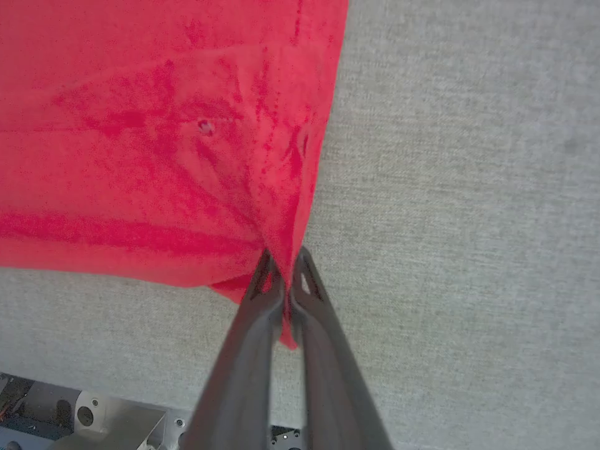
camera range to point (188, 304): 13.4 cm
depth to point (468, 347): 13.1 cm
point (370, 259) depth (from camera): 12.4 cm
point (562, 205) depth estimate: 11.9 cm
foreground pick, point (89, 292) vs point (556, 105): point (556, 105)
